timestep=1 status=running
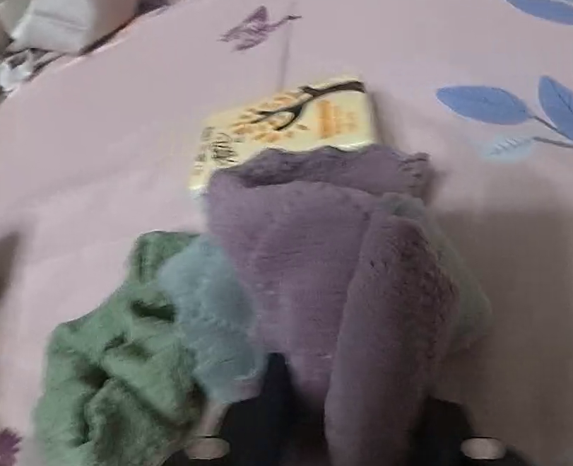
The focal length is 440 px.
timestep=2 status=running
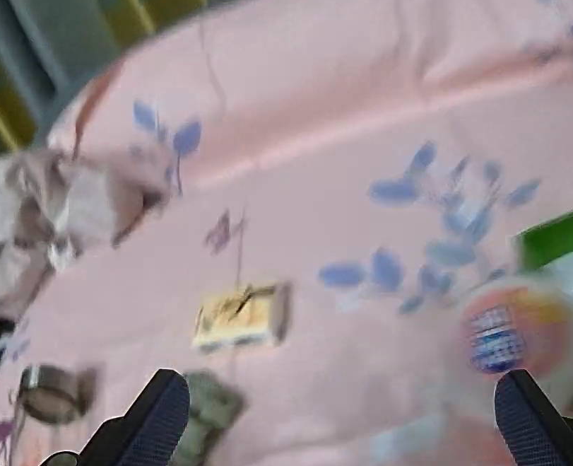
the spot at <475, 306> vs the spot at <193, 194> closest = The spot at <475, 306>
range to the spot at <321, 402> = 28.3 centimeters
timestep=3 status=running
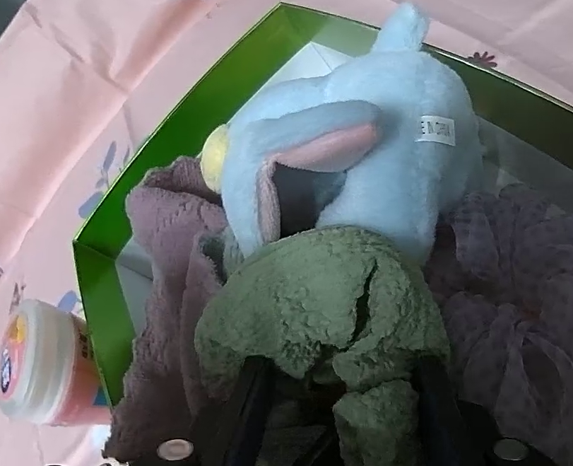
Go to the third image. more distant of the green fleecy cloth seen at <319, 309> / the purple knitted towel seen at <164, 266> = The purple knitted towel
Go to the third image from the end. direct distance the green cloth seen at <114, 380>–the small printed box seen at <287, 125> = 11.0 centimeters
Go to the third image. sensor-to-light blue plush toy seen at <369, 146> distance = 10.6 centimeters
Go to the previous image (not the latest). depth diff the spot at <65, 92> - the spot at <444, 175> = 27.4 centimeters
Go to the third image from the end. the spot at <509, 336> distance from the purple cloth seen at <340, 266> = 6.5 centimeters
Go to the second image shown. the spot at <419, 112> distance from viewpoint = 51.9 centimeters
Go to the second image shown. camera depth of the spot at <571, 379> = 13.0 centimeters
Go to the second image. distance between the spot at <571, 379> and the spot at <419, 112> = 44.5 centimeters
